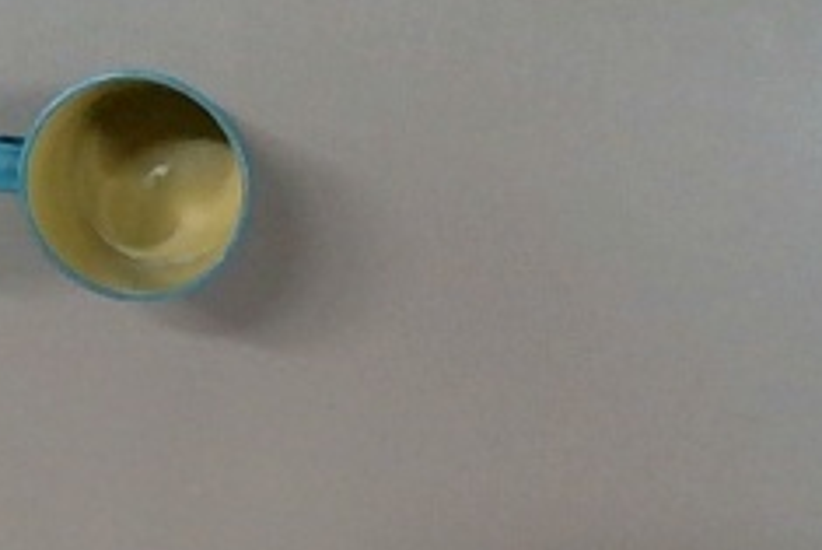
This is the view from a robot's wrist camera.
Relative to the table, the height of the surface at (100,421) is 0 mm.
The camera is 590 mm above the table.
